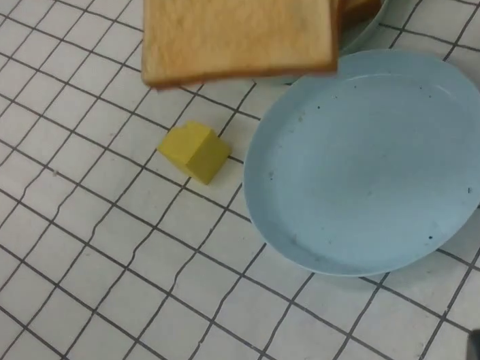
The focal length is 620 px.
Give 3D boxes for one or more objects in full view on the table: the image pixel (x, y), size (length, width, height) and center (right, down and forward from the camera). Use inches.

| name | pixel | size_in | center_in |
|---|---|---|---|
| yellow block | [193, 148] | [1.6, 1.4, 1.4] | [-1.3, -0.8, 20.3] |

